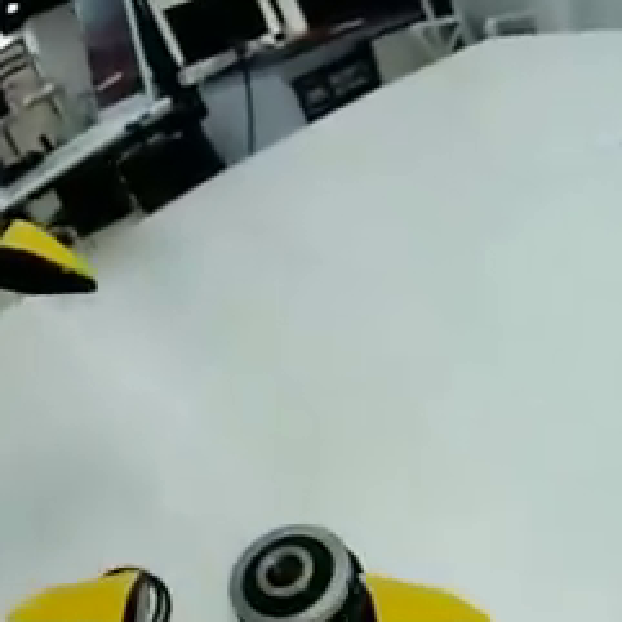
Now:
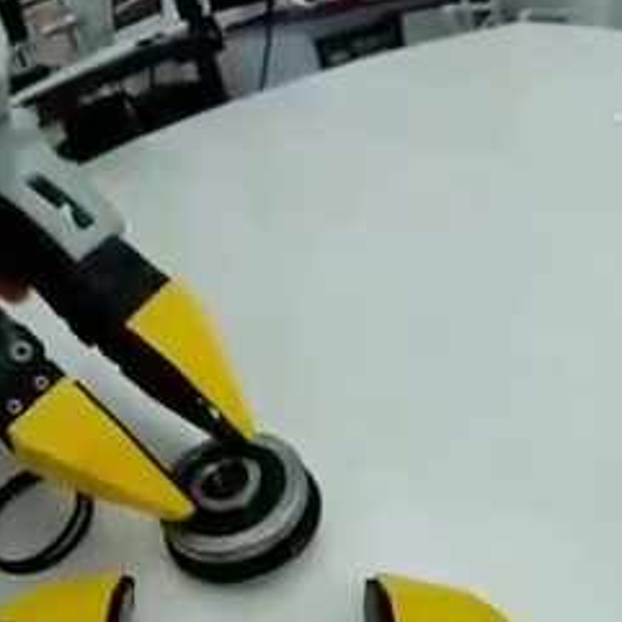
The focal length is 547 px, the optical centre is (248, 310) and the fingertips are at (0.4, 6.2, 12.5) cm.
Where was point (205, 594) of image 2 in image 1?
out of view
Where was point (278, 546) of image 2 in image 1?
[332, 618]
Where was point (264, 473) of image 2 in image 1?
[316, 562]
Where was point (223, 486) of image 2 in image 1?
[282, 575]
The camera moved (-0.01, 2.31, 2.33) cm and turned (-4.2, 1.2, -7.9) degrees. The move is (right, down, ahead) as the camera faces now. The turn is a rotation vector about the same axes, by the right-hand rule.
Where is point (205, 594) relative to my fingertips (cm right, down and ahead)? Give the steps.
Match in image 1: out of view, so can't triangulate
Depth ≈ 13.4 cm
Right of the camera ≈ -1.2 cm
Down from the camera ≈ 7.7 cm
Offset = (right, down, depth) - fingertips = (-1.2, 7.7, 13.4) - (0.4, 6.2, 12.5) = (-1.6, 1.5, 0.9) cm
Between the fingers? maybe
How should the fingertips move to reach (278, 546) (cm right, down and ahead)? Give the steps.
Match in image 1: (332, 618)
Lens distortion: too large to triangulate
Depth ≈ 12.7 cm
Right of the camera ≈ 0.7 cm
Down from the camera ≈ 5.9 cm
Offset = (right, down, depth) - fingertips = (0.7, 5.9, 12.7) - (0.4, 6.2, 12.5) = (0.3, -0.3, 0.2) cm
Between the fingers? yes
